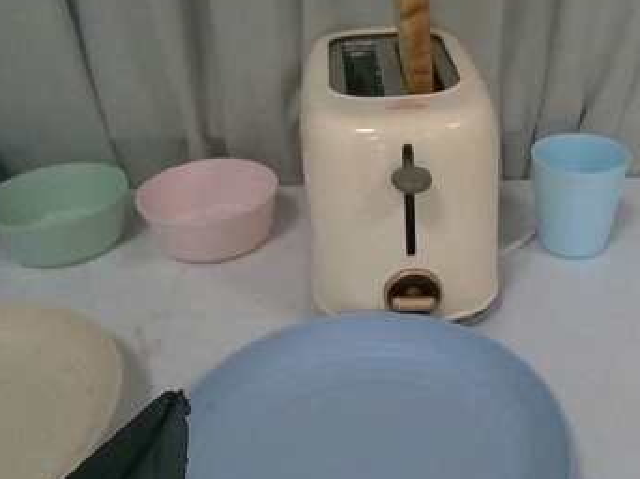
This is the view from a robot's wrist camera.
the blue plate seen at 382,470 along-axis offset from the gripper tips: 21.9 centimetres
wrist cam up-down from the gripper axis to the blue plate: 25.9 centimetres down
L/R offset from the jaws to the blue plate: 1.9 centimetres to the left
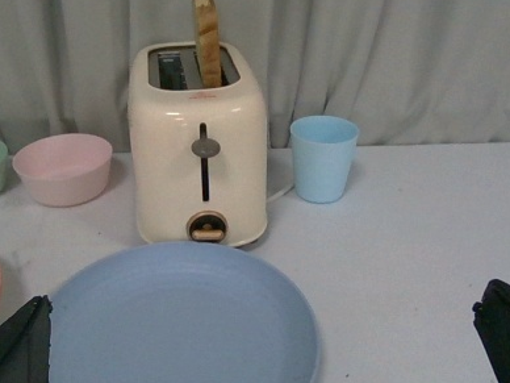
the blue plate seen at 187,342 along-axis offset from the gripper tips: 22.9 centimetres
wrist cam up-down from the gripper axis to the blue plate seen at 187,342: 25.9 centimetres down
L/R offset from the jaws to the blue plate seen at 187,342: 2.0 centimetres to the left
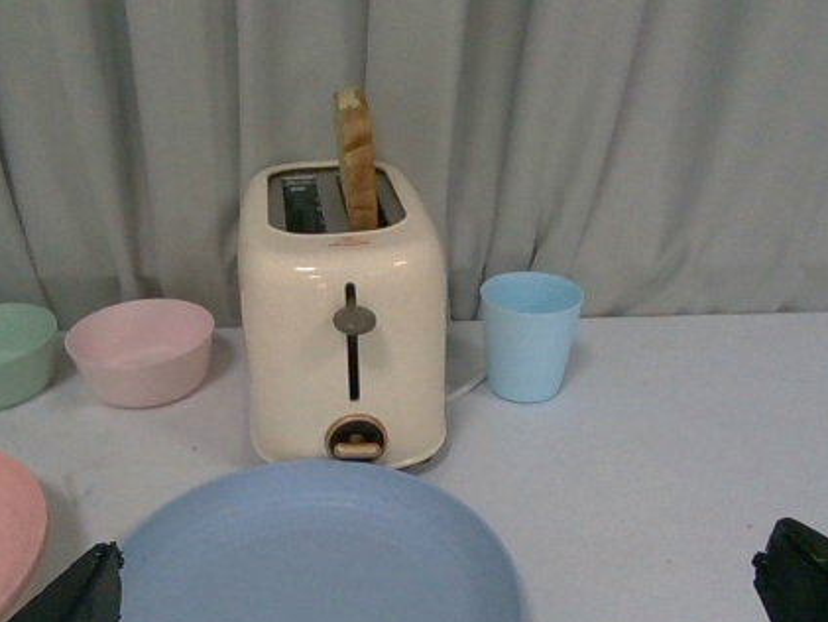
the blue plate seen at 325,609 along-axis offset from the gripper tips: 23.2 centimetres
wrist cam up-down from the gripper axis to the blue plate: 25.9 centimetres down
L/R offset from the jaws to the blue plate: 2.0 centimetres to the left
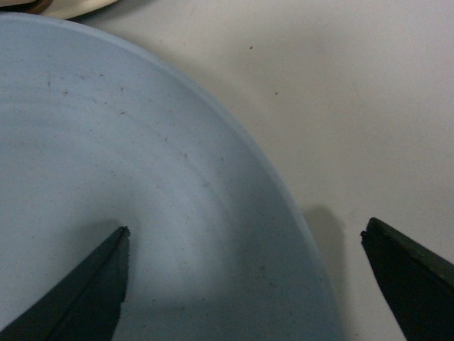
the blue plate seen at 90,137 along-axis offset from the gripper tips: 2.5 centimetres
wrist cam up-down from the gripper axis to the blue plate: 2.1 centimetres up
L/R offset from the jaws to the blue plate: 5.2 centimetres to the left
